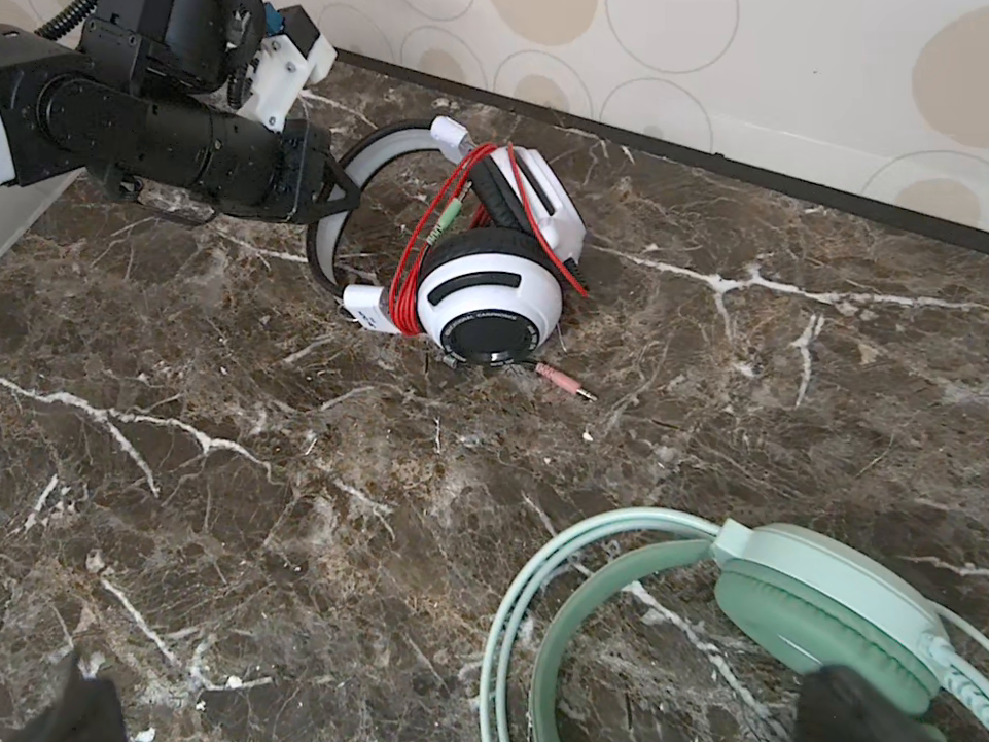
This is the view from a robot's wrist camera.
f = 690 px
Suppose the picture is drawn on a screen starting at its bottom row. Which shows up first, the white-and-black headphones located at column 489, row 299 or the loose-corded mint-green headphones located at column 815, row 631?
the loose-corded mint-green headphones

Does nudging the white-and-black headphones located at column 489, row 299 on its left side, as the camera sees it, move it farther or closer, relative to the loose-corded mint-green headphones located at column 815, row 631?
closer

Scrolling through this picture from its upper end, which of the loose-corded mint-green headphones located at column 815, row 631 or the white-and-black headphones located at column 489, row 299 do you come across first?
the white-and-black headphones

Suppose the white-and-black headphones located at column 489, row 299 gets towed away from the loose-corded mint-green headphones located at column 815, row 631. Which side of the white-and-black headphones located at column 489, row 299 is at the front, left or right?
left

